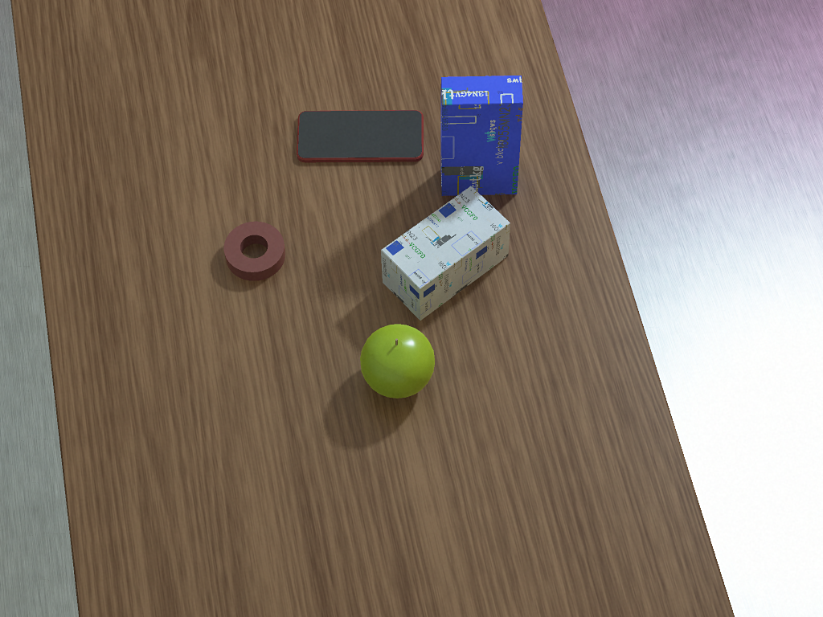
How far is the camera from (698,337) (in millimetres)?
2799

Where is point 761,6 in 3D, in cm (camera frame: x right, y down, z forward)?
(63.7, -54.9, 314.9)

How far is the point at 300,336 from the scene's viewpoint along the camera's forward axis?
1951 mm

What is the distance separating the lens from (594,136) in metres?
3.00

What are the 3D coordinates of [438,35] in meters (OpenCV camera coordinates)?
(0.034, -0.342, 2.169)

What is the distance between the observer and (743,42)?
10.192ft

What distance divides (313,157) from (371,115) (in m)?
0.09

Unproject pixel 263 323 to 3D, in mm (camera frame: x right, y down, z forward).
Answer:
(-168, 17, 1960)

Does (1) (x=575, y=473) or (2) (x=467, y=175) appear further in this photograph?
(2) (x=467, y=175)

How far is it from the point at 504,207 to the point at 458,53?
237 mm

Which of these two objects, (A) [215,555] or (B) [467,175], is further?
(B) [467,175]

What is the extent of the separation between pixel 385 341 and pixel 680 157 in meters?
1.26

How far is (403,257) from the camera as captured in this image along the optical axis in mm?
1919

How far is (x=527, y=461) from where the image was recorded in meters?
1.87

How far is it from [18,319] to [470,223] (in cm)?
114.8

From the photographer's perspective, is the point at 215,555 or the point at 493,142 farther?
the point at 493,142

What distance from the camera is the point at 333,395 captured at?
1.91 meters

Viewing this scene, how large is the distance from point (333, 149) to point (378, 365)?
0.34 m

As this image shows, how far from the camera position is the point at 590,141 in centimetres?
300.0

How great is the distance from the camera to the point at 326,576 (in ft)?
5.92

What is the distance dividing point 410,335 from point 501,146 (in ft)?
0.83
